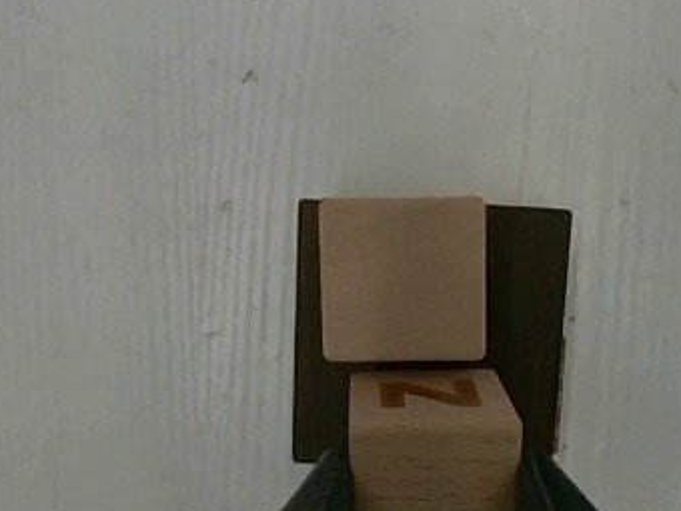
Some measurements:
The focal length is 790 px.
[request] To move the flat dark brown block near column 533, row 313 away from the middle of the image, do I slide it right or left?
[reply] Right
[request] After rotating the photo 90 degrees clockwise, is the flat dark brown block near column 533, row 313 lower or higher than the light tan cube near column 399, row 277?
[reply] Lower
